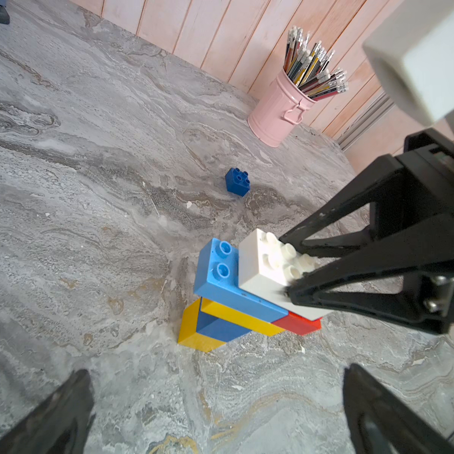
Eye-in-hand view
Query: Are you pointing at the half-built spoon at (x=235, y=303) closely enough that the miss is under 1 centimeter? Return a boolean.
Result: False
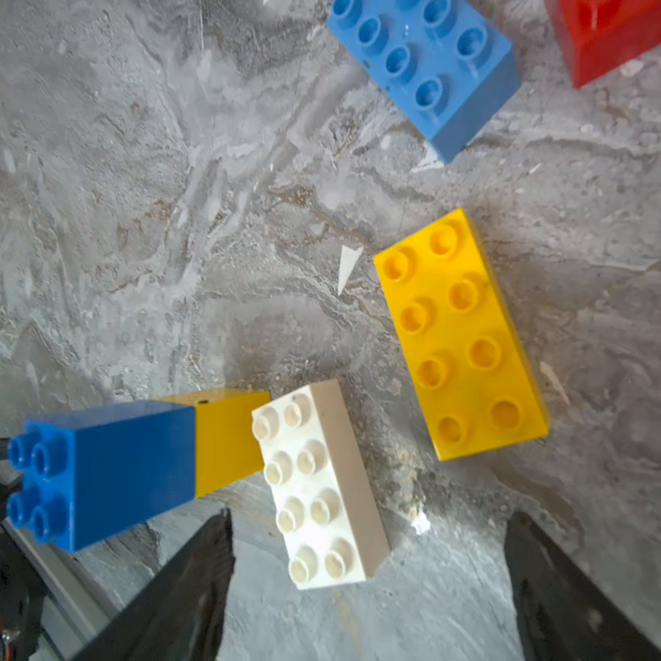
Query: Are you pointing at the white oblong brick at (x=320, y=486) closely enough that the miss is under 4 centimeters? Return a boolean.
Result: True
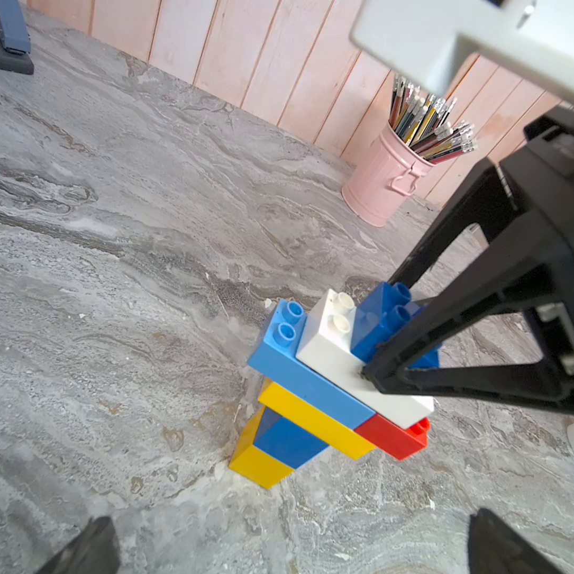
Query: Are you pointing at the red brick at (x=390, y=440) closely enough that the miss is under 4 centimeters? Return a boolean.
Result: False
